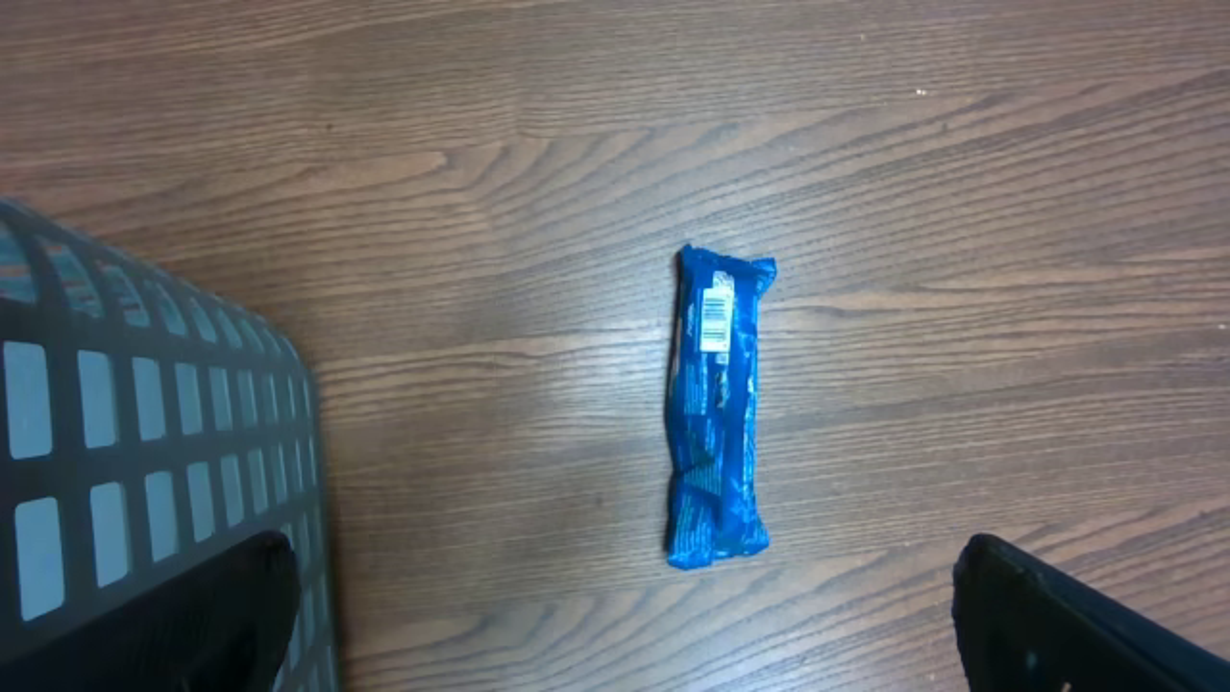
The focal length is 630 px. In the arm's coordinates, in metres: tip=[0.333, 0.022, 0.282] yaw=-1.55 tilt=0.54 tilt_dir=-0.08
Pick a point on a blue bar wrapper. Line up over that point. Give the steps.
Blue bar wrapper: pixel (715, 529)
Spot straight below the gripper: (586, 440)
Gap right in the image ≈ 0.077 m
Gap up in the image ≈ -0.050 m
Image right, in the arm's axes = (cos(yaw), sin(yaw)) = (cos(-1.55), sin(-1.55)) = (0.021, -1.000)
Image up, in the arm's axes = (-sin(yaw), cos(yaw)) = (1.000, 0.021)
Move = gap right × image right + gap up × image up = 0.077 × (0.021, -1.000) + (-0.050) × (1.000, 0.021) = (-0.048, -0.078) m
Target = tip + move = (0.333, 0.022) + (-0.048, -0.078) = (0.285, -0.056) m
Length of the move = √((-0.048)² + (-0.078)²) = 0.092 m
Lined up before the move (within 0.02 m)? 0.092 ≥ 0.02, so no
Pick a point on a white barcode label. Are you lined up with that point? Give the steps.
White barcode label: pixel (715, 296)
Spot straight below the gripper: (586, 440)
Gap right in the image ≈ 0.075 m
Gap up in the image ≈ 0.086 m
Image right, in the arm's axes = (cos(yaw), sin(yaw)) = (cos(-1.55), sin(-1.55)) = (0.021, -1.000)
Image up, in the arm's axes = (-sin(yaw), cos(yaw)) = (1.000, 0.021)
Move = gap right × image right + gap up × image up = 0.075 × (0.021, -1.000) + 0.086 × (1.000, 0.021) = (0.088, -0.073) m
Target = tip + move = (0.333, 0.022) + (0.088, -0.073) = (0.421, -0.051) m
Length of the move = √(0.088² + (-0.073)²) = 0.114 m
Lined up (within 0.02 m)? 0.114 ≥ 0.02, so no
